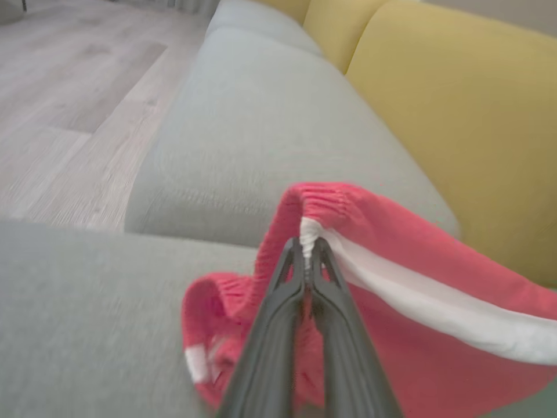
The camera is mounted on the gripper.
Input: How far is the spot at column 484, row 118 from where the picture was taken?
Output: It's 54.1 cm away.
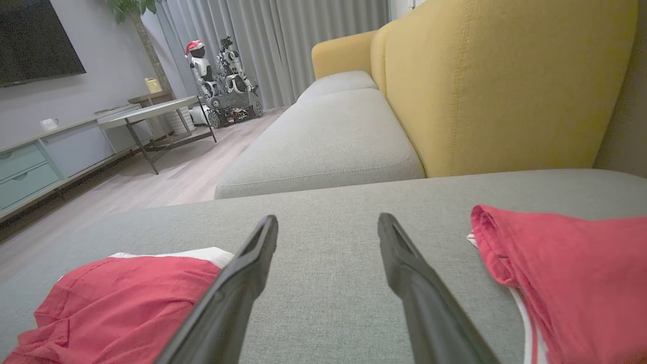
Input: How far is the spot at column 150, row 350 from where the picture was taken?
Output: It's 18.7 cm away.
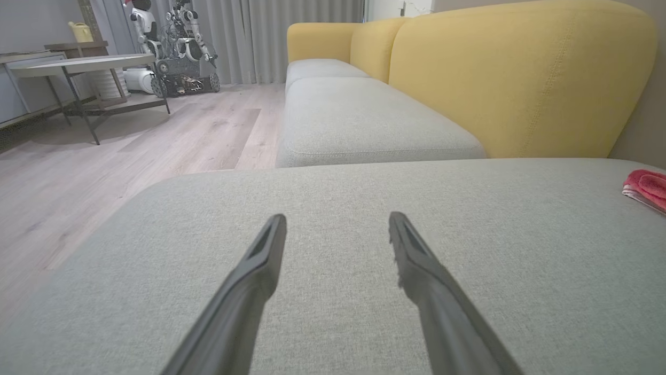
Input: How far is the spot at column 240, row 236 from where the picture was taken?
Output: It's 30.3 cm away.
